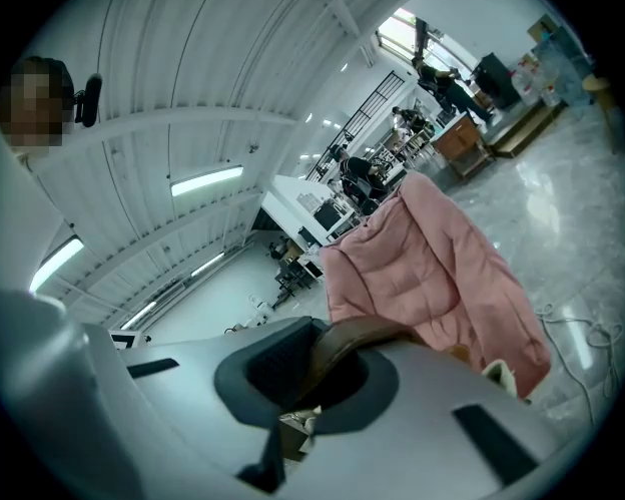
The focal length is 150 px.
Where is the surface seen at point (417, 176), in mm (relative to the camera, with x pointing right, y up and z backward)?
(393, 272, -466)

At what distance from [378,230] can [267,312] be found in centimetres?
498.6

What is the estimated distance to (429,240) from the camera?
0.475m

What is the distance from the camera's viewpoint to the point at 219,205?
9.065 ft

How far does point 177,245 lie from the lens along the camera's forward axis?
104.30 inches

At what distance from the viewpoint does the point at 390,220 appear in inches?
22.86

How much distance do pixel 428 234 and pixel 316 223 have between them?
9.869ft

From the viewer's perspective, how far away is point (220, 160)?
1.983 m

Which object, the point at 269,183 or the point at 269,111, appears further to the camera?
the point at 269,183

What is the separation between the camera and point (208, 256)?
3783 millimetres

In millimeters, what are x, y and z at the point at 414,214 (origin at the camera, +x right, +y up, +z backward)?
(398, 136, -519)

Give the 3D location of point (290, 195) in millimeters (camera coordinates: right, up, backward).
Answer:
(-516, 1300, -3475)

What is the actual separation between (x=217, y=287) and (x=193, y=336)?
166.8 centimetres

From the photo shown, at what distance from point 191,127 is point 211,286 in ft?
14.385

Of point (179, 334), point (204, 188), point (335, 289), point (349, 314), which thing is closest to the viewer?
point (349, 314)

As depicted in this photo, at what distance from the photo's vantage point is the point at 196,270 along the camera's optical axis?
3588 mm

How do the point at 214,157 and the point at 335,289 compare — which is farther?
the point at 214,157

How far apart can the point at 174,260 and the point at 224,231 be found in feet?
4.824

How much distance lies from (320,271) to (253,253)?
2880 millimetres

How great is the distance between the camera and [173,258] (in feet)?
9.212

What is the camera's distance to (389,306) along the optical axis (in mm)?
585

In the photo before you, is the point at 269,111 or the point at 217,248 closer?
the point at 269,111

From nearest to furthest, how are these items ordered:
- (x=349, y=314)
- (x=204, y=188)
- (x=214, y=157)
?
(x=349, y=314), (x=214, y=157), (x=204, y=188)
